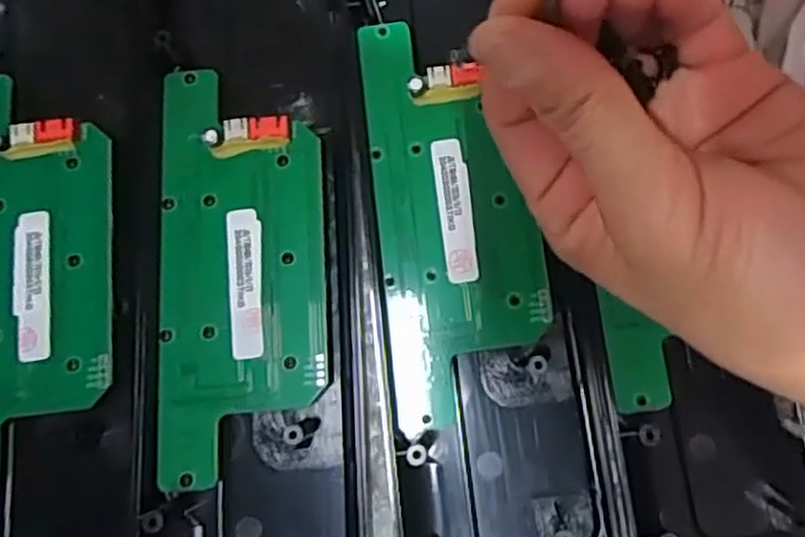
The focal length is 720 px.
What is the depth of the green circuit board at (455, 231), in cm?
24.5
